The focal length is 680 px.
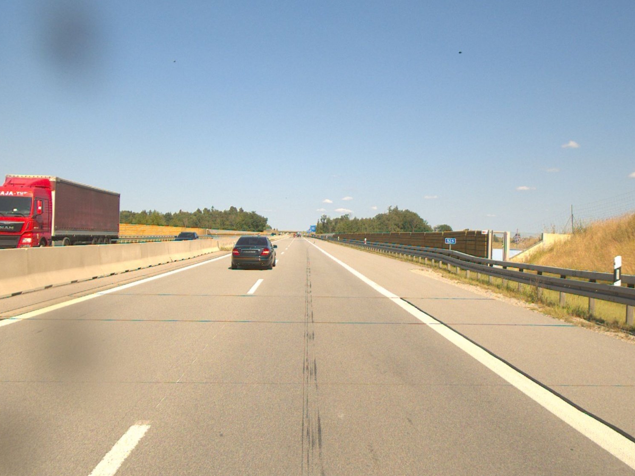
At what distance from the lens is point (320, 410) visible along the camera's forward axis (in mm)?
5904

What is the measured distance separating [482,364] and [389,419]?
110 inches

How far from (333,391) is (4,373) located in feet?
11.7

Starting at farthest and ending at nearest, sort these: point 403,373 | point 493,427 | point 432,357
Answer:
point 432,357
point 403,373
point 493,427

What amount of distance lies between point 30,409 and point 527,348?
6.27 meters

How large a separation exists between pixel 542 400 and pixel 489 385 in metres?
0.71

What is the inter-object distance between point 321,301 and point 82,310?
16.9ft

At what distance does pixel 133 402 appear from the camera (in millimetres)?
6229

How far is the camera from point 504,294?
60.9 ft

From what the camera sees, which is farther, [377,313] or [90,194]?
[90,194]

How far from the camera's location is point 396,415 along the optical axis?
5808 millimetres

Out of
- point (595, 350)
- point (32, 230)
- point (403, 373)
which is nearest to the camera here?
point (403, 373)

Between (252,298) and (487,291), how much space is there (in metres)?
7.22

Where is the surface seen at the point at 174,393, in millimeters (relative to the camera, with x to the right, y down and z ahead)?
(-1357, 1402, 6497)

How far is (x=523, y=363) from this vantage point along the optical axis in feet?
26.8

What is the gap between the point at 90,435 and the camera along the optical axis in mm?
5138

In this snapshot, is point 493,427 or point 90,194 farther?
point 90,194

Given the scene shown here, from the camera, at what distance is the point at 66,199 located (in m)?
37.3

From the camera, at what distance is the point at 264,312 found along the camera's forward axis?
13214 millimetres

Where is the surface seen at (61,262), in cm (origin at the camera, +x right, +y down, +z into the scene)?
(-704, 64, 1886)

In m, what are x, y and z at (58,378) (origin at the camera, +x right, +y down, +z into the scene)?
(-2.67, 1.38, 7.09)

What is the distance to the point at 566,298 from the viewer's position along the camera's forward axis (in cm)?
1775

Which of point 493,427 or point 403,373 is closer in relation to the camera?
point 493,427
